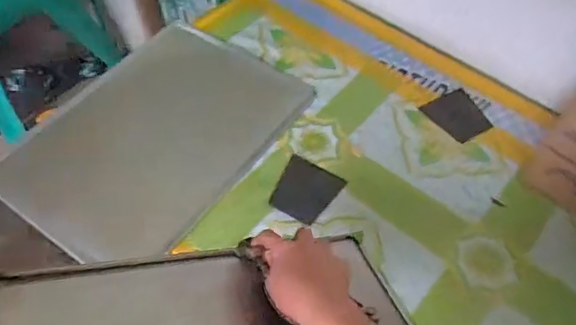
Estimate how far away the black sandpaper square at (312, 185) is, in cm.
73.2
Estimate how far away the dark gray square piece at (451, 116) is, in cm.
86.2
